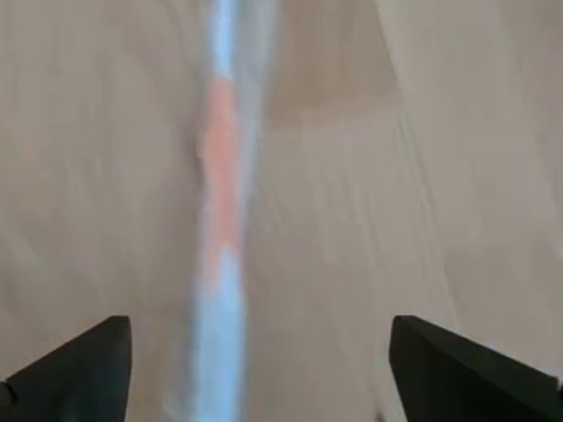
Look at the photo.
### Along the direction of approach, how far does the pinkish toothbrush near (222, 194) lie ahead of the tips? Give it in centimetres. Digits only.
5.3

